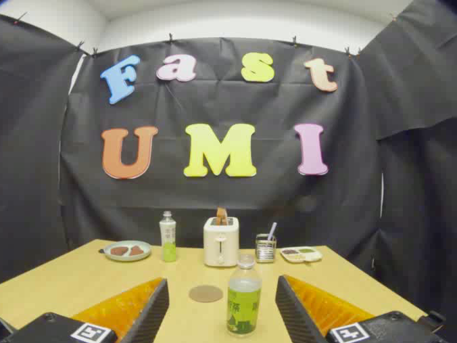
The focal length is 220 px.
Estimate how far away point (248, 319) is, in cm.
34.8
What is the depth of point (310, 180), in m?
1.049
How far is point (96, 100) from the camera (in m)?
1.045
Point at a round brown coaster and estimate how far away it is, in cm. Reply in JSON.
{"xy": [202, 293], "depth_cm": 54.5}
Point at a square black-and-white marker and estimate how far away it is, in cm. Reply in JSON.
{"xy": [349, 333], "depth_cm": 6.0}
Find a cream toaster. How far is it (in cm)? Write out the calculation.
Position in the image: (220, 234)
Edges: (203, 242), (238, 242)
Span in the image = 238 - 203 = 35 px
True span ≈ 12.3 cm
Depth = focal length × true span / span in the image = 220 × 12.3 / 35 = 77.3 cm
